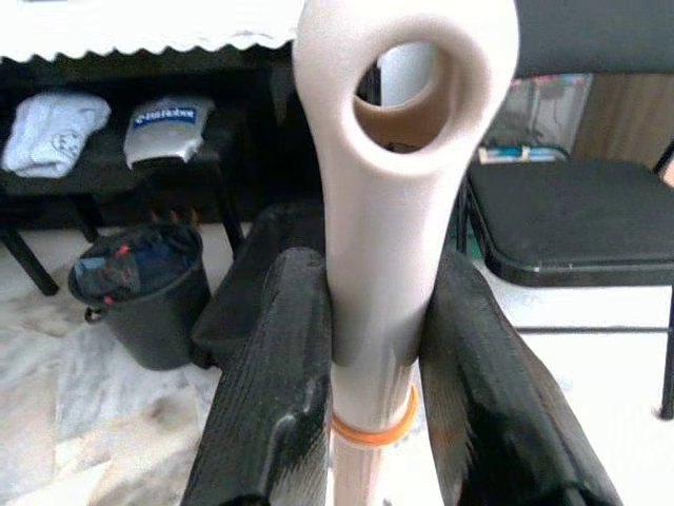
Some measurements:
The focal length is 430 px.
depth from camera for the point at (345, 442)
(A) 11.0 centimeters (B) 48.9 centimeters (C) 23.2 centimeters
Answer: (A)
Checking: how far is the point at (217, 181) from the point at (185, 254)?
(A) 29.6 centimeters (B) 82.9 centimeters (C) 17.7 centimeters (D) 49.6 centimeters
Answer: (C)
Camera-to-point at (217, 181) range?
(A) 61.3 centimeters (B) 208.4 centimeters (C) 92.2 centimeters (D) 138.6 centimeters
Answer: (C)
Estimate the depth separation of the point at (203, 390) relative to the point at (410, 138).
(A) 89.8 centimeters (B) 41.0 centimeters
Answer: (A)
